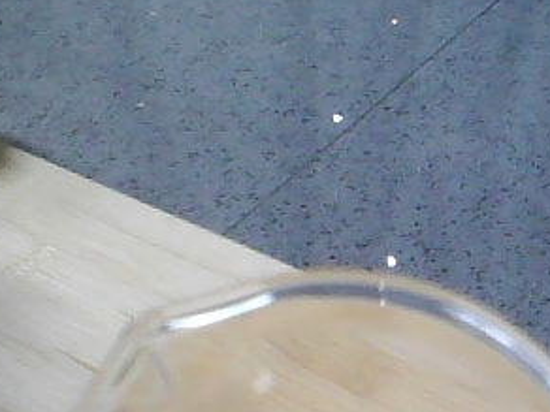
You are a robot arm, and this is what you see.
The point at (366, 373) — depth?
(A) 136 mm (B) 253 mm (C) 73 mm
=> (A)
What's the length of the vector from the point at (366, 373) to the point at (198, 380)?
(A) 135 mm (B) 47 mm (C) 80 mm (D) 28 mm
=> (D)
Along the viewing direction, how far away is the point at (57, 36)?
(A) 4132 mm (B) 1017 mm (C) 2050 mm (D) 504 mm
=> (D)
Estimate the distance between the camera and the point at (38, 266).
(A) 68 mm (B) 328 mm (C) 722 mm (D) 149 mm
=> (B)
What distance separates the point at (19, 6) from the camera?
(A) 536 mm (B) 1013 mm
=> (A)
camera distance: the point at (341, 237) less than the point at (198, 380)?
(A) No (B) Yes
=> (A)
